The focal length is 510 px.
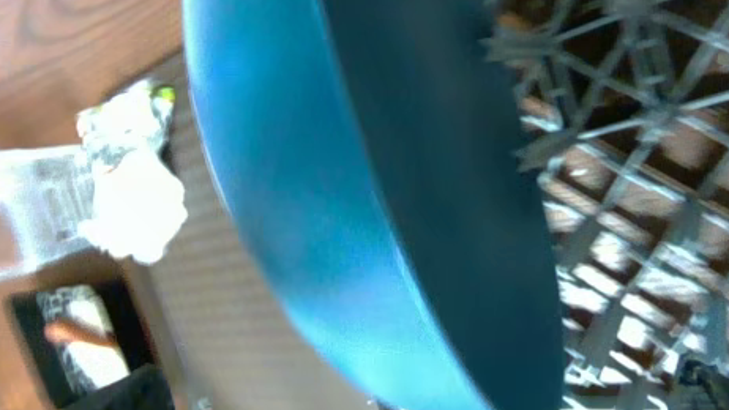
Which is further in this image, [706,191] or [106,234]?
[106,234]

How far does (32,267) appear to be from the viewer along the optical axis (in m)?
0.551

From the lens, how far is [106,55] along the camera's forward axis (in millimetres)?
549

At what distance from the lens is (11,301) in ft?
2.561

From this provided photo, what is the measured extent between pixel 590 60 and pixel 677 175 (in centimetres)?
7.8

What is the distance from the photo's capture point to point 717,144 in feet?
0.815

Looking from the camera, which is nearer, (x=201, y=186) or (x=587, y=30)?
(x=587, y=30)

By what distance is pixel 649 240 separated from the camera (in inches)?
11.07

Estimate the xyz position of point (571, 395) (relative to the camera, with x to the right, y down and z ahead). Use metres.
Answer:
(0.139, 0.127, 0.327)

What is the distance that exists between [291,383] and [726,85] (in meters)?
0.437

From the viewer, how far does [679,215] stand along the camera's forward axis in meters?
0.267

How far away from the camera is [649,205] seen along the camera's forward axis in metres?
0.277

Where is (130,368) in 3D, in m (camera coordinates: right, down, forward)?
(-0.286, 0.202, 0.650)

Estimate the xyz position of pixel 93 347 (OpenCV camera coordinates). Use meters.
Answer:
(-0.368, 0.196, 0.726)

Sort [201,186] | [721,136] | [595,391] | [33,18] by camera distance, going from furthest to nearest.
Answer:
[33,18] > [201,186] > [595,391] > [721,136]

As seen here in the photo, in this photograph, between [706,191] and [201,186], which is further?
[201,186]

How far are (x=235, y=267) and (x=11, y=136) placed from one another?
1.392ft

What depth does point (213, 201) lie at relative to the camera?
0.504 meters

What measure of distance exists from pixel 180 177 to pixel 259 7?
456 millimetres

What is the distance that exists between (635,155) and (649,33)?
0.208 ft

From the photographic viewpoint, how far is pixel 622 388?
0.302m

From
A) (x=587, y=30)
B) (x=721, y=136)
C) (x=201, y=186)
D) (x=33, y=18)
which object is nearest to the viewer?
(x=721, y=136)

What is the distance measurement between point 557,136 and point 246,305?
354mm
